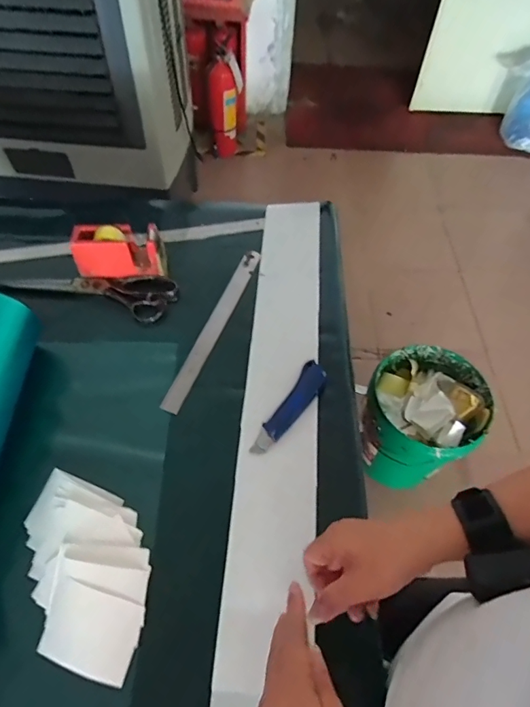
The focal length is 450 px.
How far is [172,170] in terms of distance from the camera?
1403mm

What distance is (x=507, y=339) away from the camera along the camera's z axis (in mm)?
1626

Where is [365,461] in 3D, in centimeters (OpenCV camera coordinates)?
(28.4, 30.3, 126.6)

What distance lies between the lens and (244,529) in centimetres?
52.5

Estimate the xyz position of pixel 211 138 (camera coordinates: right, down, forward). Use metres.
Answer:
(-0.270, -1.088, 2.275)

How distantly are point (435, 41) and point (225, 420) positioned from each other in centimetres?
242.2

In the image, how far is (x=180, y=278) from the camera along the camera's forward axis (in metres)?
0.73

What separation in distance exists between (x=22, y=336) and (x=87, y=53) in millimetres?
849

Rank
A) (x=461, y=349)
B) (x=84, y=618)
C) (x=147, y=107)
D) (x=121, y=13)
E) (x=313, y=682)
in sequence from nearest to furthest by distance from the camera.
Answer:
1. (x=313, y=682)
2. (x=84, y=618)
3. (x=121, y=13)
4. (x=147, y=107)
5. (x=461, y=349)

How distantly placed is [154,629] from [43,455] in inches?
9.91

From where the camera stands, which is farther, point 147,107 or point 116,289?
point 147,107

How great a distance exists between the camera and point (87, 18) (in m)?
1.01

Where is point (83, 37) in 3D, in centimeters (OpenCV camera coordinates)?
(-41.8, -73.1, 103.9)

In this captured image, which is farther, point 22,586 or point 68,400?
point 68,400

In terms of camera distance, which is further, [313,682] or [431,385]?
[431,385]

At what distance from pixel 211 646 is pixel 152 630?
65 mm

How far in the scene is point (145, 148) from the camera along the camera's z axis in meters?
1.30

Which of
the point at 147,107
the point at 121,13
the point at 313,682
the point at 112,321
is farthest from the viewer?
the point at 147,107

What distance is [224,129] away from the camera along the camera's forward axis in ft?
6.82

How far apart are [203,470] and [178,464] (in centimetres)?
3.3

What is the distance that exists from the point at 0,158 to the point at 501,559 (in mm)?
1590

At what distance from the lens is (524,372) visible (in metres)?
1.56

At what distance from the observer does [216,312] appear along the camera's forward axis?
2.356 feet
